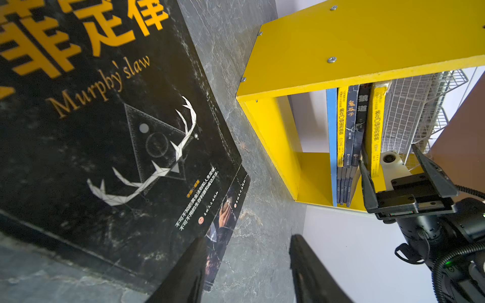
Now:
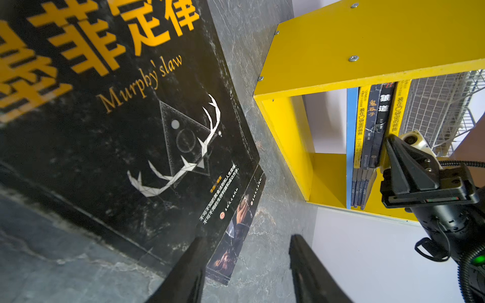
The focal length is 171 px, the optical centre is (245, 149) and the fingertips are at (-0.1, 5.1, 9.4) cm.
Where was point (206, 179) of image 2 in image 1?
[182, 184]
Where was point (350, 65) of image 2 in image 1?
[329, 66]
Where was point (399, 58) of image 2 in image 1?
[374, 60]
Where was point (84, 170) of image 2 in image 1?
[32, 181]
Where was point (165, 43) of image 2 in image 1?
[129, 43]
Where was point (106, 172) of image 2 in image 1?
[60, 182]
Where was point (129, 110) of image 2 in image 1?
[87, 114]
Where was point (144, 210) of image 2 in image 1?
[109, 220]
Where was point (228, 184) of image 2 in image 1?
[207, 188]
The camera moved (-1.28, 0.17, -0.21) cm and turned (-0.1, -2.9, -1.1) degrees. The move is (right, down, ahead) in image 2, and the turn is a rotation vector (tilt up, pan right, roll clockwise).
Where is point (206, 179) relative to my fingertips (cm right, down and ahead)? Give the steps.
In image 1: (182, 184)
Lens distortion: small
Corrected for the turn = (182, 184) rotated by (0.1, 2.9, 1.1) degrees = (191, 182)
Shift in x = 191 - 206 = -15 px
Pixels from centre = 191 - 245 = -54 px
Depth = (focal length * move right - pixels from centre * move ahead) / shift = (171 * (-1.28) - (-54) * (-0.21)) / (-15) = (-218.88 - 11.34) / (-15) = -230.22 / (-15) = 15.3 cm
Right of the camera = (x - centre x) * depth / focal length = (206 - 245) * 15.3 / 171 = -3.5 cm
Down from the camera = (y - centre y) * depth / focal length = (179 - 149) * 15.3 / 171 = 2.7 cm
From the fingertips = (right, down, depth) - fingertips = (-3.5, 2.7, 15.3) - (-0.1, 5.1, 9.4) = (-3.4, -2.4, 5.9) cm
Between the fingers? no
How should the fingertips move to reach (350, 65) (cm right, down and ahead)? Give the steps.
In image 1: (329, 66)
Lens distortion: small
Corrected for the turn = (329, 66) rotated by (0.1, 2.9, 1.1) degrees = (342, 65)
Shift in x = 342 - 350 = -8 px, too small to triangulate
Depth: about 21.4 cm
Right of the camera: about 13.1 cm
Down from the camera: about -9.8 cm
From the fingertips = (right, down, depth) - fingertips = (13.1, -9.8, 21.4) - (-0.1, 5.1, 9.4) = (13.2, -14.9, 12.0) cm
Between the fingers? no
